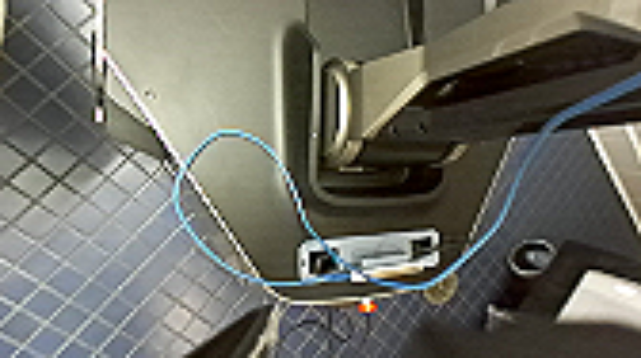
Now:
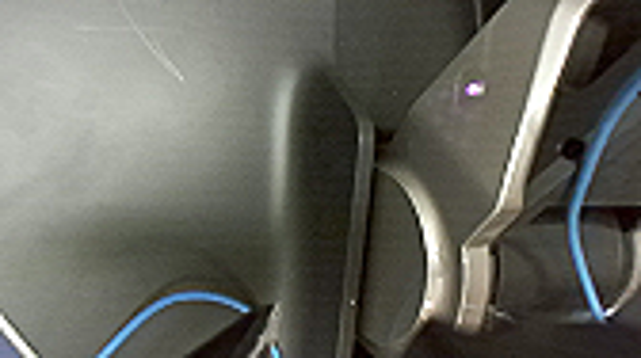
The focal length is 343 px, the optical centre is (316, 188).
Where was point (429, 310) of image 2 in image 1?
[344, 122]
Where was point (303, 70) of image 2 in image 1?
[287, 26]
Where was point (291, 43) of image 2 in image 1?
[281, 12]
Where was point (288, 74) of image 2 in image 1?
[279, 28]
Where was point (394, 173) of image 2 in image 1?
[332, 72]
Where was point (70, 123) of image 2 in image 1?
[183, 52]
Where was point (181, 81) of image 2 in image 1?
[228, 33]
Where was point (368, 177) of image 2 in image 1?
[320, 72]
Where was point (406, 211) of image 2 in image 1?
[335, 83]
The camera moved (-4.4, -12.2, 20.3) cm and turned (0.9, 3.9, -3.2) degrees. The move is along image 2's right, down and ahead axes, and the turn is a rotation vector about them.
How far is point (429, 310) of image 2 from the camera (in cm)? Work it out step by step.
Same point in image 1: (344, 122)
Lens distortion: small
Corrected for the turn = (344, 122) rotated by (-0.9, -3.9, 3.2) degrees = (324, 129)
Parallax in y = 129 − 310 = -181 px
Pixels from centre = 129 − 188 = -59 px
Depth = (focal length × move down − pixels from centre × move ahead) ÷ parallax = (343 × (-12.2) − (-59) × 20.3) ÷ (-181) = (-4184.6 − (-1197.7)) ÷ (-181) = -2986.9 ÷ (-181) = 16.5 cm
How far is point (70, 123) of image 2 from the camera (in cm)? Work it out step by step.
Same point in image 1: (183, 52)
Lens distortion: small
Corrected for the turn = (183, 52) rotated by (-0.9, -3.9, 3.2) degrees = (164, 46)
Parallax in x = 164 − 70 = 94 px
Pixels from centre = 164 − 316 = -152 px
Depth = (focal length × move right − pixels from centre × move ahead) ÷ parallax = (343 × (-4.4) − (-152) × 20.3) ÷ 94 = (-1509.2 − (-3085.6)) ÷ 94 = 1576.4 ÷ 94 = 16.8 cm
